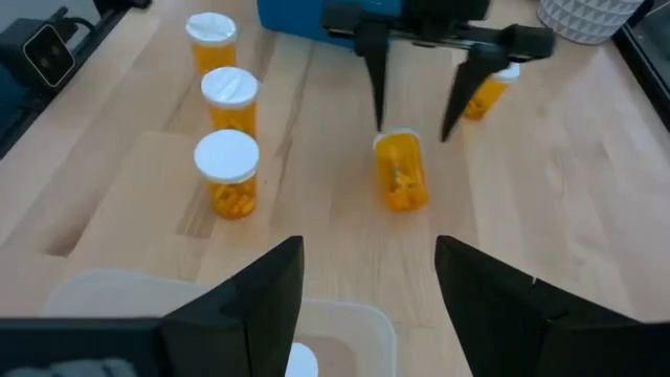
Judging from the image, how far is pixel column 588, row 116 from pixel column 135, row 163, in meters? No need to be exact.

Around 0.54 m.

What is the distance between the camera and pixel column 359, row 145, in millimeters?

Roughly 352 mm from the viewpoint.

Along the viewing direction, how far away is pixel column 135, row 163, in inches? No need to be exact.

Pixel column 135, row 163 sits about 12 in away.

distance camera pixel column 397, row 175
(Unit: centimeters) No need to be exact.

Close to 31 cm.

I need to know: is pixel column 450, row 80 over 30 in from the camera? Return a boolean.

False

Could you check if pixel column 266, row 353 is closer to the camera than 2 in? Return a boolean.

False

